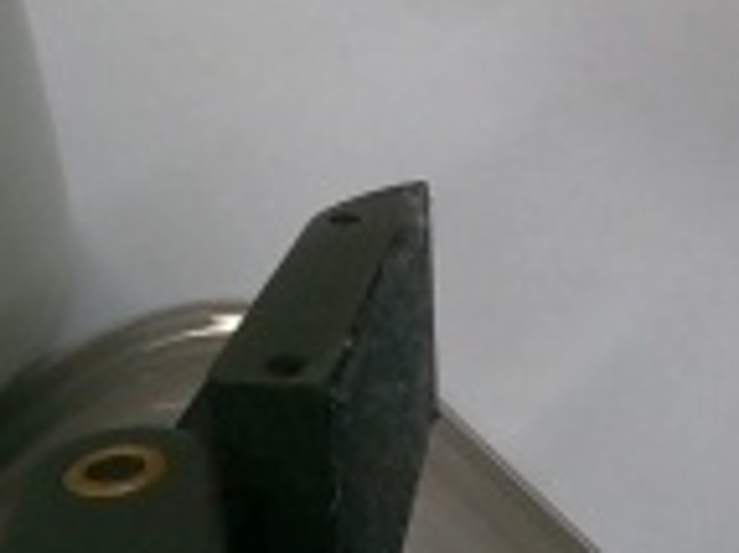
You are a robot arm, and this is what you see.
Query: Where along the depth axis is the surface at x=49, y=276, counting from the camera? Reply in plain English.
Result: The camera sees the surface at x=49, y=276 at a depth of 160 millimetres.
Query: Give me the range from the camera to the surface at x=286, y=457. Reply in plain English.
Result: From where the picture was taken, the surface at x=286, y=457 is about 77 millimetres away.
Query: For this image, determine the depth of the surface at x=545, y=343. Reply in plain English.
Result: Relative to the camera, the surface at x=545, y=343 sits at a depth of 175 millimetres.
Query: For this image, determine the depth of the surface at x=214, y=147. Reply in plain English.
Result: Along the camera's viewing axis, the surface at x=214, y=147 is 185 millimetres out.
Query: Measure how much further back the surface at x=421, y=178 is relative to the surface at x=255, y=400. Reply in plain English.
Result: The additional distance from the camera to the surface at x=421, y=178, beyond the surface at x=255, y=400, is 108 millimetres.
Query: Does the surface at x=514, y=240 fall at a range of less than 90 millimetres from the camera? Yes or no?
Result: No.
